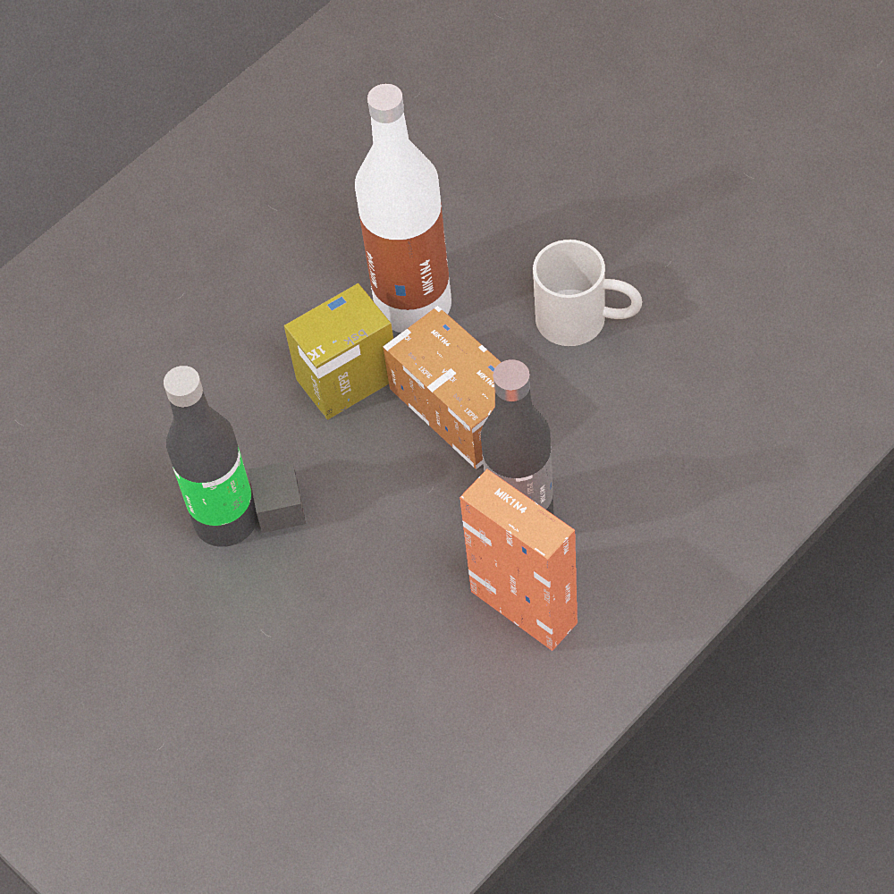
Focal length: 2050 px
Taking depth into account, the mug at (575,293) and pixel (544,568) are 0.41 m apart.
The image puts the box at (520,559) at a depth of 1.70 m.
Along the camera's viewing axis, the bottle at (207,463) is 1.76 m out.
